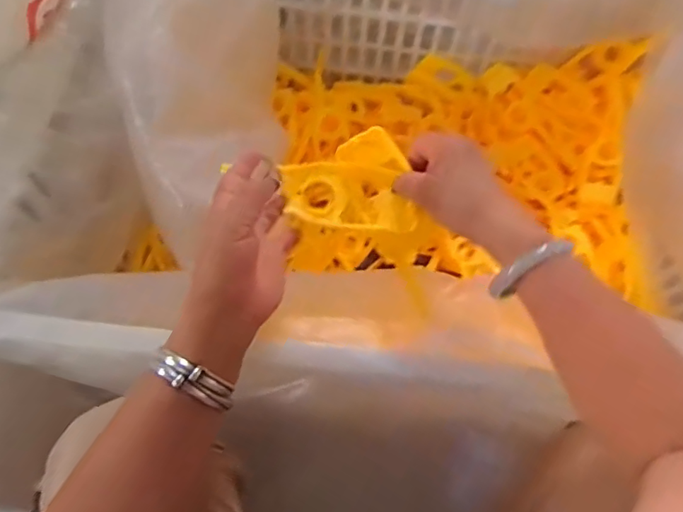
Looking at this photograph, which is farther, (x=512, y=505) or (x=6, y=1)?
(x=6, y=1)

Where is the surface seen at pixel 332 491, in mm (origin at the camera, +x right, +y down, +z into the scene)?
(-9, 242, 546)

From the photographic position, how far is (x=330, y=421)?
556 mm

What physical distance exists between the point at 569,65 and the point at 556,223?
0.870 ft

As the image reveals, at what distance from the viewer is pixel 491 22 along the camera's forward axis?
0.826 meters

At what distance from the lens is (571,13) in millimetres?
818

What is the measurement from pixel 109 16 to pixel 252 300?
0.393 metres

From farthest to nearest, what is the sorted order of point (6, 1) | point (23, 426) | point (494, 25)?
1. point (494, 25)
2. point (23, 426)
3. point (6, 1)

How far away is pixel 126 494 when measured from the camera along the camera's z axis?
338 mm

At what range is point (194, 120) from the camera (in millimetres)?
610

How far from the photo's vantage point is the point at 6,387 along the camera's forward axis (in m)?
0.563

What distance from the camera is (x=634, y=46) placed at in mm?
811

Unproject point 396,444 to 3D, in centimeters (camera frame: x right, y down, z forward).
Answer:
(5.7, 19.5, 55.3)

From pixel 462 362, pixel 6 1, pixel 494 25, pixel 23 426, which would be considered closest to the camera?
pixel 462 362

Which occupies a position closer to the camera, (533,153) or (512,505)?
(512,505)

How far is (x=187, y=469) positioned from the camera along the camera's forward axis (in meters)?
0.347

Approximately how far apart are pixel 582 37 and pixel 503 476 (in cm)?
70.3

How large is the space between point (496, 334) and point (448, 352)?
89 mm

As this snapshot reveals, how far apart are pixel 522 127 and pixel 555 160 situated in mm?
82

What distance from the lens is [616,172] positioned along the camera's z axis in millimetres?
817

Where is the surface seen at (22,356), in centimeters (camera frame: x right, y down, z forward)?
(-26.5, 8.4, 44.2)

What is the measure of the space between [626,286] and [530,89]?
1.184 feet
